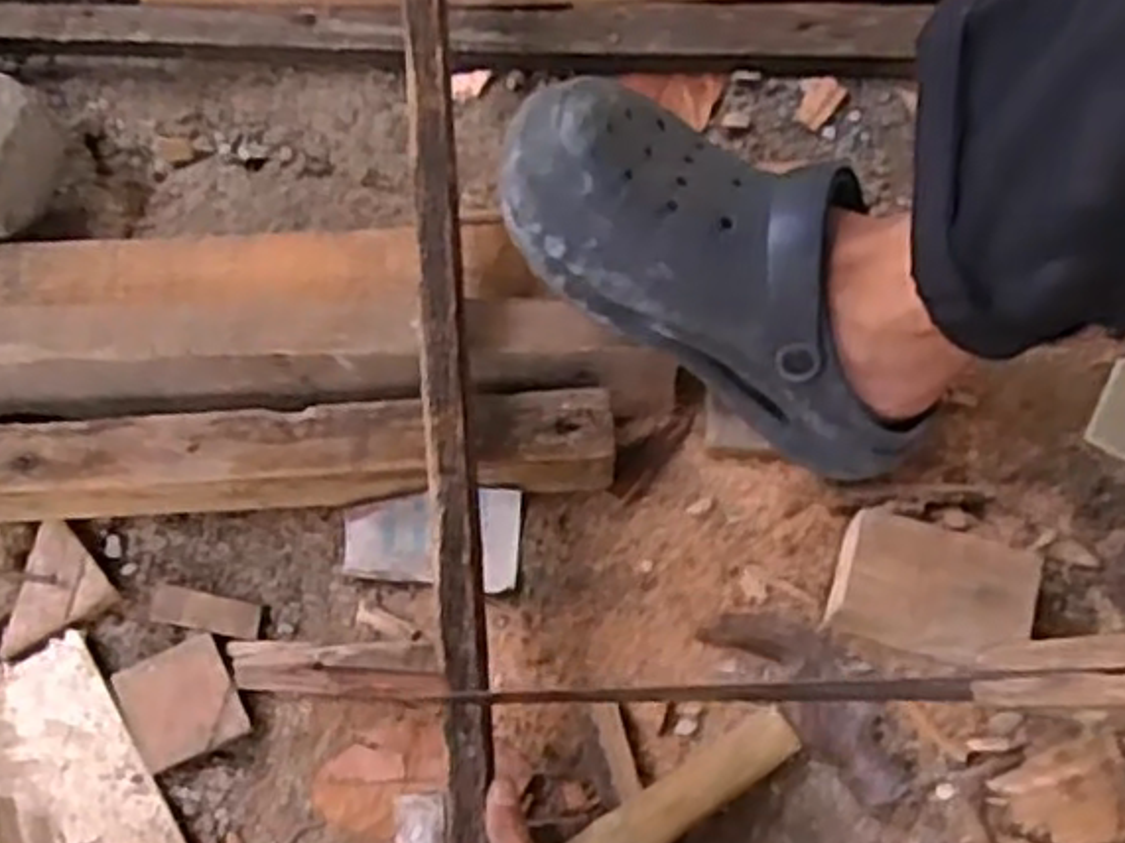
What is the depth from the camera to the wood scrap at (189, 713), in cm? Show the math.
Opposite edges: (126, 727), (232, 679)
Physical span across the view: about 6.5 cm
Span in pixels = sqrt((232 - 126)^2 + (727 - 679)^2) = 116 px
Focal length: about 1230 px
Distance from the camera = focal length * physical span / span in pixels = 1230 * 6.5 / 116 = 68.9 cm
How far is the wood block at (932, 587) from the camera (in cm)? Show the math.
Opposite edges: (834, 568), (1034, 622)
Physical span across the view: about 11.1 cm
Span in pixels = sqrt((1034 - 834)^2 + (622 - 568)^2) = 207 px
Distance from the camera = focal length * physical span / span in pixels = 1230 * 11.1 / 207 = 66.0 cm
